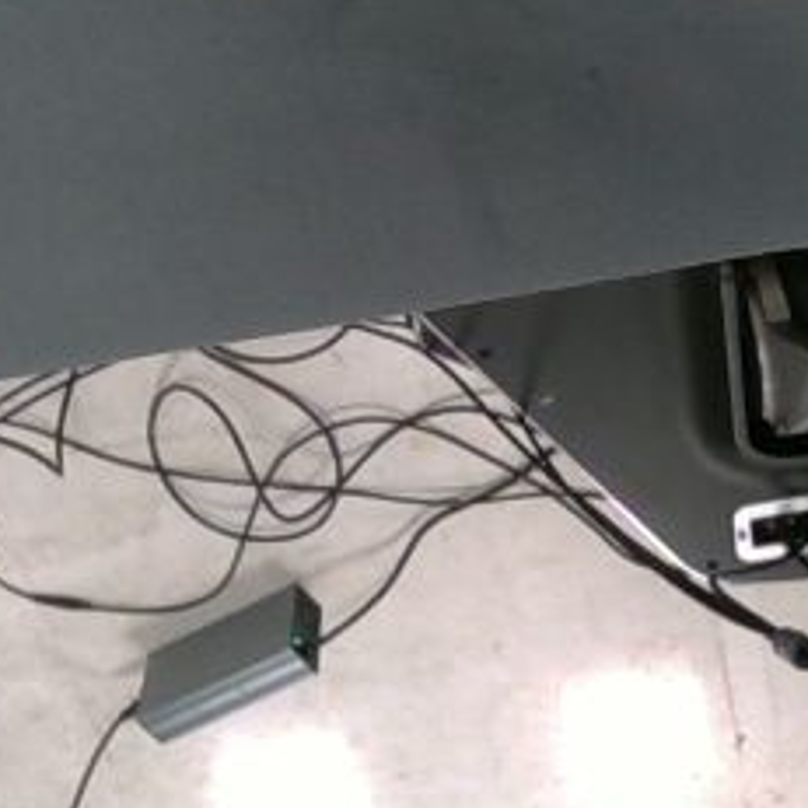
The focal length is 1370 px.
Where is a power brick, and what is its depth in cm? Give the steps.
Location: (225, 662)
Edges: (134, 710), (320, 620)
Apparent size = sqrt((320 - 134)**2 + (710 - 620)**2) = 207 px
Physical size ~ 24.3 cm
Depth = focal length * physical size / apparent size = 1370 * 24.3 / 207 = 160.8 cm
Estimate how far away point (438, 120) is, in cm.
23.6
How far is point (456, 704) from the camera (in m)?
1.678
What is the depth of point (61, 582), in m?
1.548
